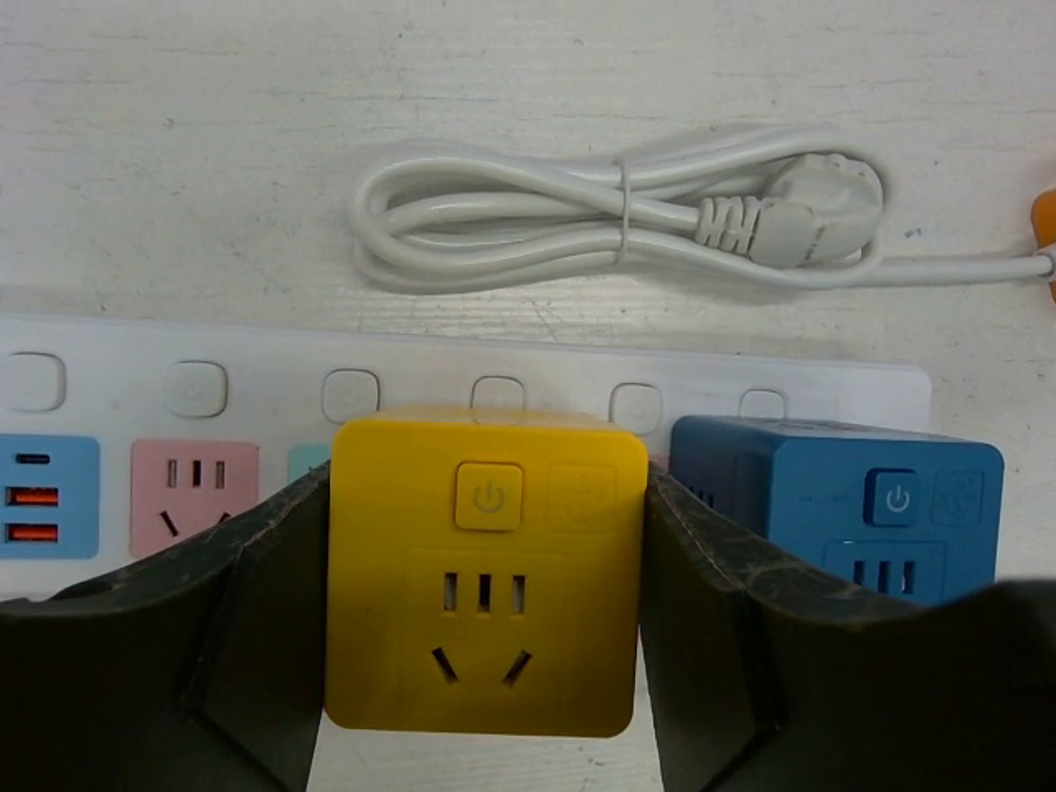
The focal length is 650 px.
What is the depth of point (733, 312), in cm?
23.0
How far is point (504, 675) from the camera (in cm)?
12.0
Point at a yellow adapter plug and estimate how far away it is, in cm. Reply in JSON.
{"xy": [482, 589], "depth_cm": 12.0}
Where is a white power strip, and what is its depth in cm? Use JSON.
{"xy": [207, 416], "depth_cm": 19.0}
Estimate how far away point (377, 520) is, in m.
0.12
